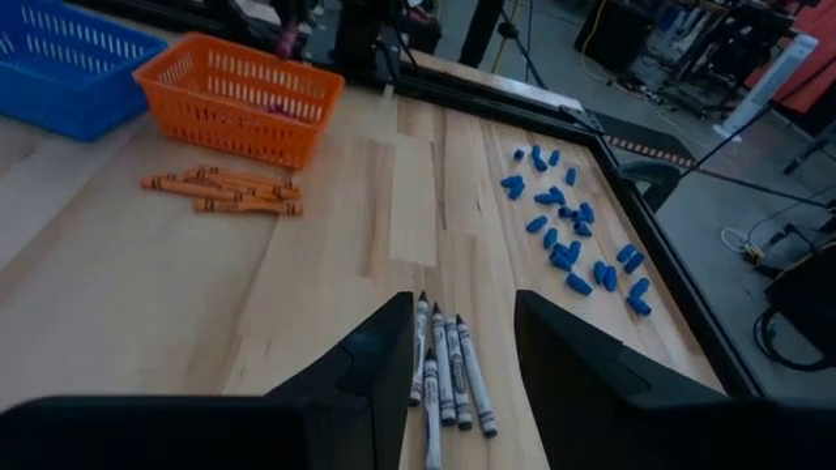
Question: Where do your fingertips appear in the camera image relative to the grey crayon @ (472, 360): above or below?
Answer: In the camera image, the fingertips are above the grey crayon @ (472, 360).

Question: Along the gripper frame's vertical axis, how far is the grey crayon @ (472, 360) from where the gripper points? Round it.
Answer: The up/down move of the end effector in its own frame that lines it up with the grey crayon @ (472, 360) is 0.13m down.

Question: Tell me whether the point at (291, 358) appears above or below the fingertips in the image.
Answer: The point at (291, 358) appears below the fingertips in the image.

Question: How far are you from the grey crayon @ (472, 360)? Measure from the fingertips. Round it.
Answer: About 0.19m straight-line.

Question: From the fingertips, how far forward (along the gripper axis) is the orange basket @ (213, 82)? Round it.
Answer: Close to 0.36m.

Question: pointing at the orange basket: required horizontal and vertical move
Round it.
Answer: The move is 0.22m to the left and 0.05m up.

